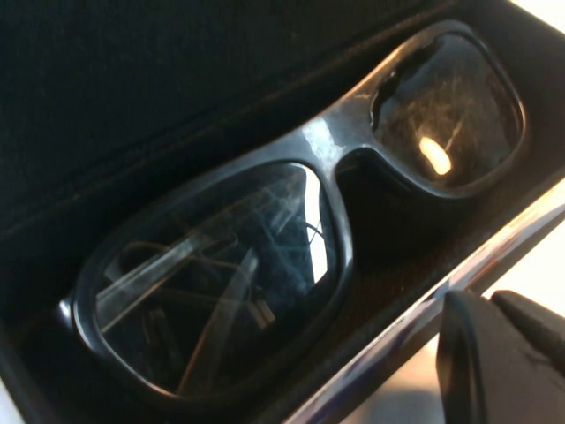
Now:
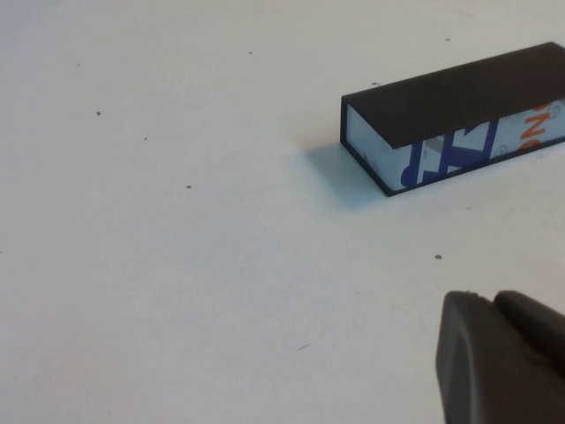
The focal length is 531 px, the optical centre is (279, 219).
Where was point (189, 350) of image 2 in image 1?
out of view
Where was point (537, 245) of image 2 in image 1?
out of view
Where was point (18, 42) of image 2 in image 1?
out of view
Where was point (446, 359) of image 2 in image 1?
on the gripper
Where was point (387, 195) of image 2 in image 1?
out of view
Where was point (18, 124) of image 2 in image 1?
out of view
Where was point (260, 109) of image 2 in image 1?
out of view
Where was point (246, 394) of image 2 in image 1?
out of view
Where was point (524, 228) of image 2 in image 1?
out of view
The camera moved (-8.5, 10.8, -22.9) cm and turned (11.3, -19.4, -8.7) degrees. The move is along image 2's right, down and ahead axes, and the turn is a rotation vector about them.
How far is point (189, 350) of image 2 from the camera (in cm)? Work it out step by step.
Same point in image 1: out of view, so can't triangulate
Estimated depth ≈ 26.0 cm
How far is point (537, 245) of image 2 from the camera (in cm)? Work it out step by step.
Same point in image 1: out of view, so can't triangulate
Estimated depth ≈ 27.9 cm
